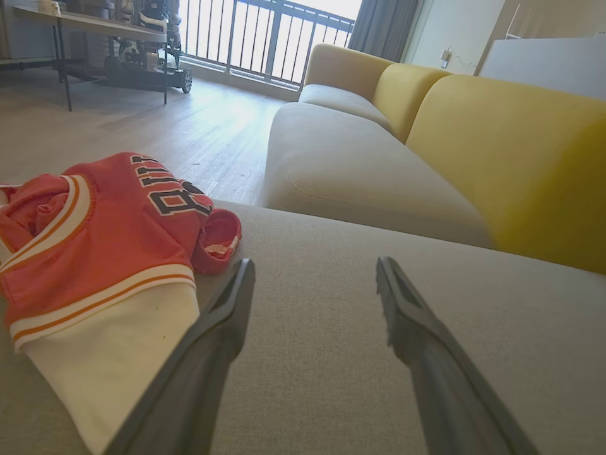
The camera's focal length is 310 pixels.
The point at (x=79, y=136) appears at a camera distance of 4.7 ft.
Taking depth into account, the point at (x=544, y=30) and the point at (x=586, y=232) are 4.5 ft apart.
The point at (x=544, y=30) lies at roughly 4.7 ft from the camera.
Comparing how far the point at (x=327, y=184) and the point at (x=108, y=96) are from the camera, the farther is the point at (x=108, y=96).
Of the point at (x=586, y=232) and the point at (x=158, y=69), the camera is closer to the point at (x=586, y=232).
The point at (x=326, y=304) appears at a camera distance of 1.0 ft.
